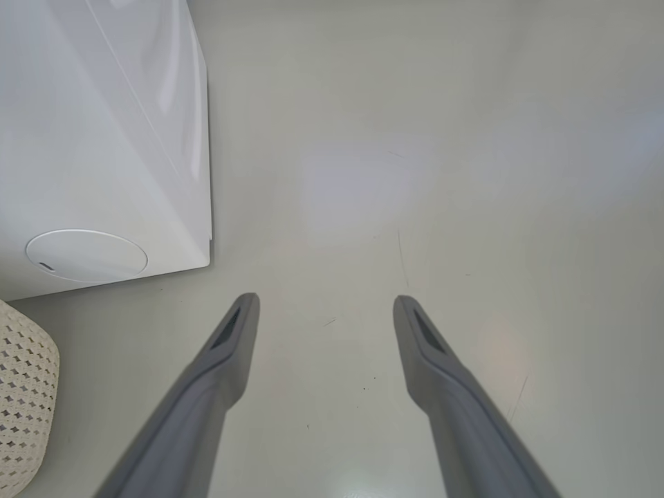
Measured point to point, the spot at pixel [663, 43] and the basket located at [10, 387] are 982 millimetres apart.
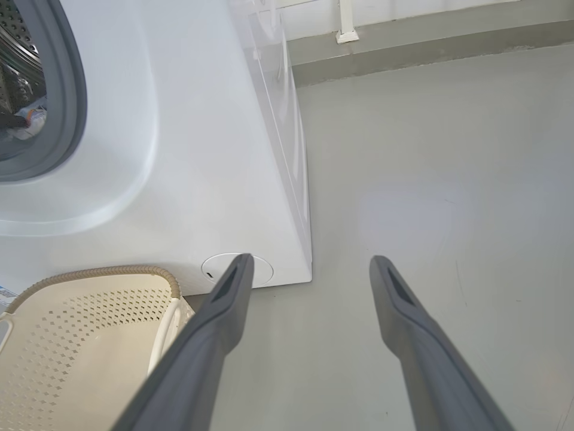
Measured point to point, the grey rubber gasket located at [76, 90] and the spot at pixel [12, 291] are 408 millimetres apart.
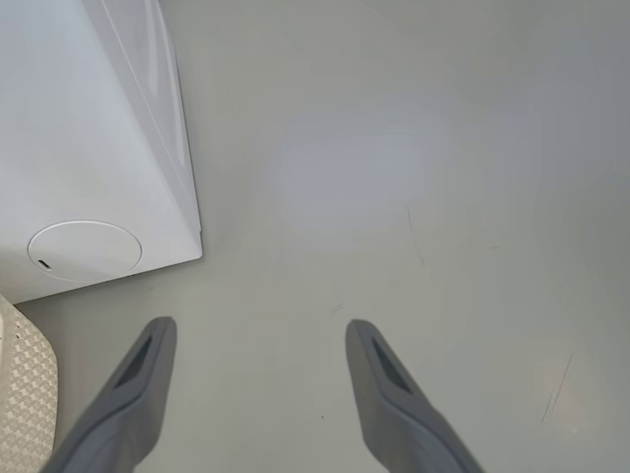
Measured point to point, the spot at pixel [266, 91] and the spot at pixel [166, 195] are 260 millimetres apart.
